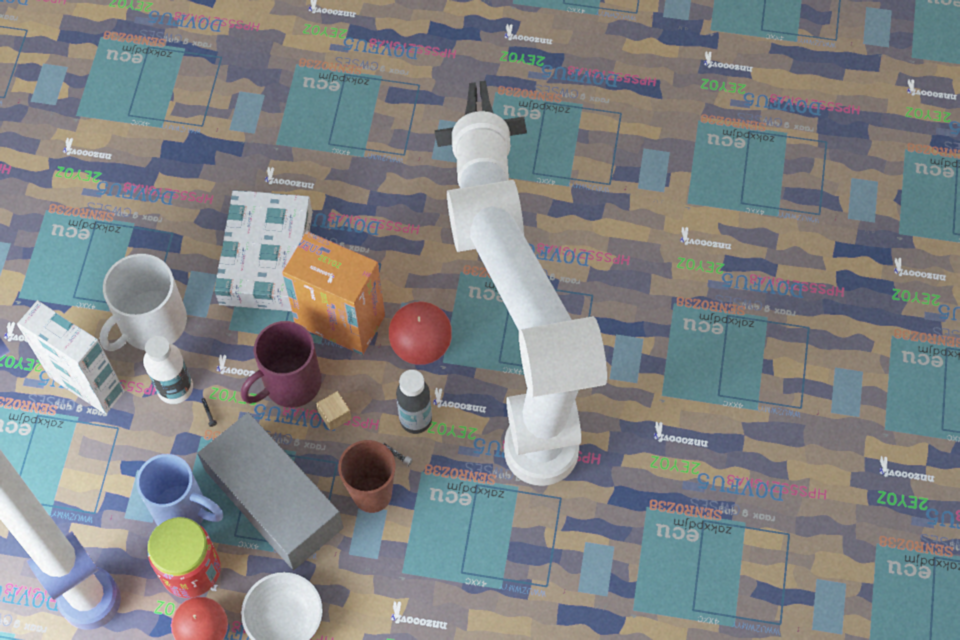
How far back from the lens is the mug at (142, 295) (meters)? Around 2.28 m
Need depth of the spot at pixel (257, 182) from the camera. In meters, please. Around 2.36 m
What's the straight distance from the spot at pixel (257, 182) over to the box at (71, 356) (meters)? Around 0.42 m
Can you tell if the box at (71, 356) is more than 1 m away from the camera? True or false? True
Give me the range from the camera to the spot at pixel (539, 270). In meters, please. Around 1.86 m
